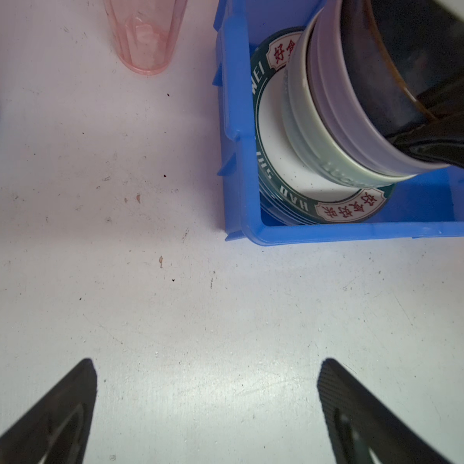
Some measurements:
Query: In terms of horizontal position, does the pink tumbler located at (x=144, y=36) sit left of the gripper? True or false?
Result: true
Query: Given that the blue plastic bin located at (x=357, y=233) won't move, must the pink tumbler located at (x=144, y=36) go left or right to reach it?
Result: right
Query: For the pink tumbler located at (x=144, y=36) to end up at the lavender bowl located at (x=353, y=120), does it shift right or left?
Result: right
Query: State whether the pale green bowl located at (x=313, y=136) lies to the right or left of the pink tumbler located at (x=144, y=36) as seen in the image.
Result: right
